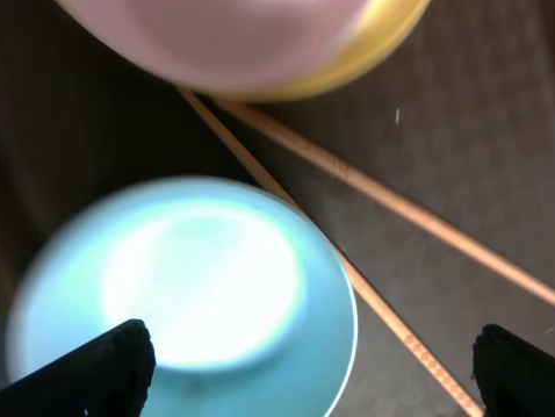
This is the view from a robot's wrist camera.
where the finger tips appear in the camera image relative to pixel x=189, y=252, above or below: below
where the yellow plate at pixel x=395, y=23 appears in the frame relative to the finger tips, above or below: above
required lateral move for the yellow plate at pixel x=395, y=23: right
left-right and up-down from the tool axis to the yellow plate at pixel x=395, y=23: right by 39 mm and up by 72 mm
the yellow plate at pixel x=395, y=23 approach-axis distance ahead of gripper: 128 mm
